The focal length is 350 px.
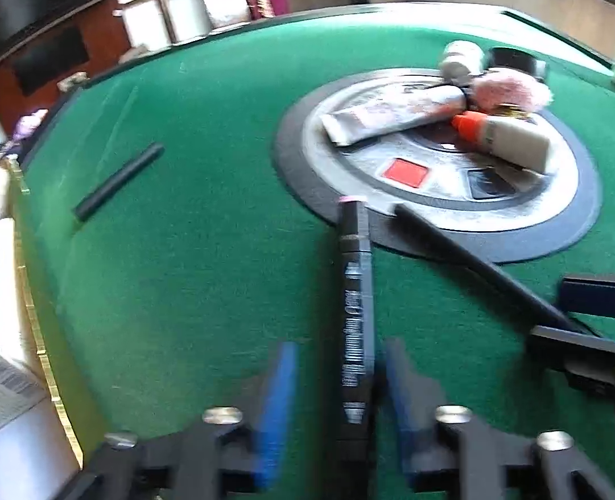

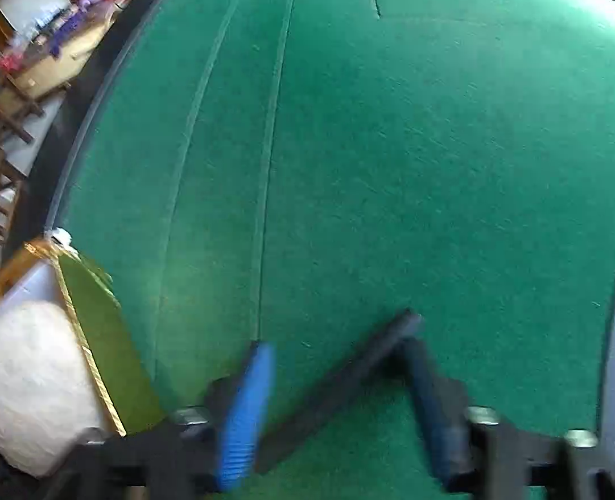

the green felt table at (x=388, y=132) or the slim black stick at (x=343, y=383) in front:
The slim black stick.
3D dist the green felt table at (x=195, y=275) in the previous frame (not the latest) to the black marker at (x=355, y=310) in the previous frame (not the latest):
8.4 cm.
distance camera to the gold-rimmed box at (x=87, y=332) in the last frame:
10.7 cm.
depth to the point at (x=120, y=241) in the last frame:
16.4 cm.
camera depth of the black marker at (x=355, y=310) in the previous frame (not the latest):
12.5 cm.
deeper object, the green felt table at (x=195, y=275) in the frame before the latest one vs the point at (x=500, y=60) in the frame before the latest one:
The point at (x=500, y=60) in the frame before the latest one.
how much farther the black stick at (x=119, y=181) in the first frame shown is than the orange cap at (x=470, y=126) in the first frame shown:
3.4 cm.
